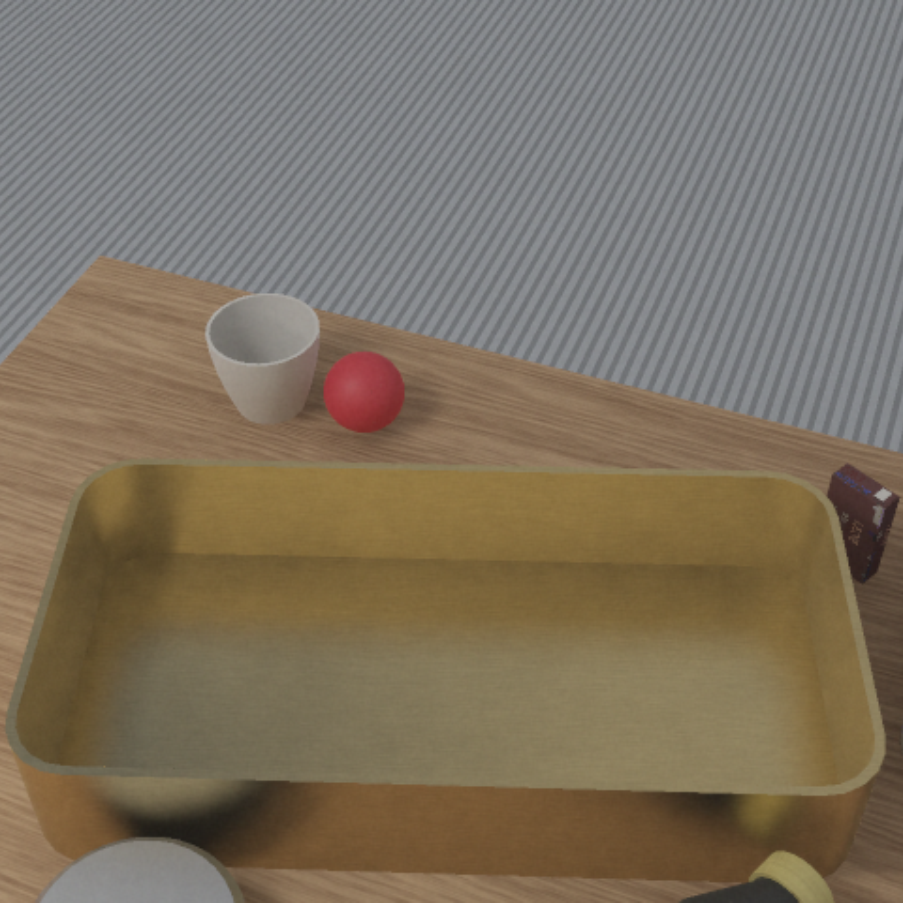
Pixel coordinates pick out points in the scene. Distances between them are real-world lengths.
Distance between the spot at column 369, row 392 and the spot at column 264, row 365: 2 inches
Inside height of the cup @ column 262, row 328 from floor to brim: 2 inches
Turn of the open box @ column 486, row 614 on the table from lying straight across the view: 2°
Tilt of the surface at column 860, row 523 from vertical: 0°
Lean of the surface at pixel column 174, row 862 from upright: 90°
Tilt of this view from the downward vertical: 45°
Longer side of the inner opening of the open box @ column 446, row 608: 13 inches
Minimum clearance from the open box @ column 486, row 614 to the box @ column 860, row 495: 1 inch
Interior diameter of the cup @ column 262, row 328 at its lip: 2 inches
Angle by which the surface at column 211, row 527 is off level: 90°
